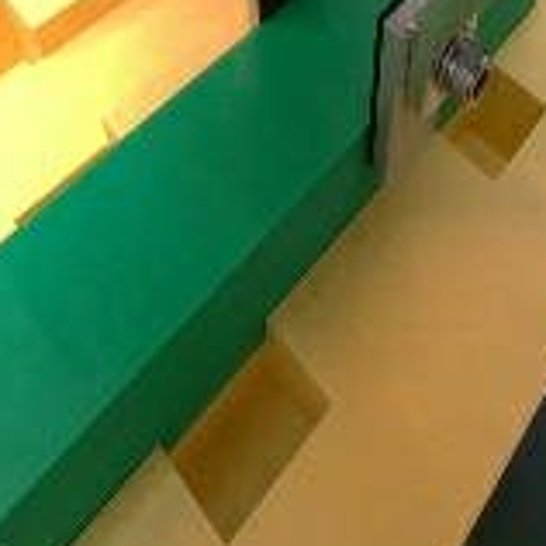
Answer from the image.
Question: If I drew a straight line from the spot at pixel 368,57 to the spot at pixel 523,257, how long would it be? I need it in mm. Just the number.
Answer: 59

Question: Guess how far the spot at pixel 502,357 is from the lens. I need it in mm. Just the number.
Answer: 131

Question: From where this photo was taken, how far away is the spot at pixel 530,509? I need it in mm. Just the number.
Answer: 168

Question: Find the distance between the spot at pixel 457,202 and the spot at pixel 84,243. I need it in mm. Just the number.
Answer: 99

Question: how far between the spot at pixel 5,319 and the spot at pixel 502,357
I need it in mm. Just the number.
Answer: 110

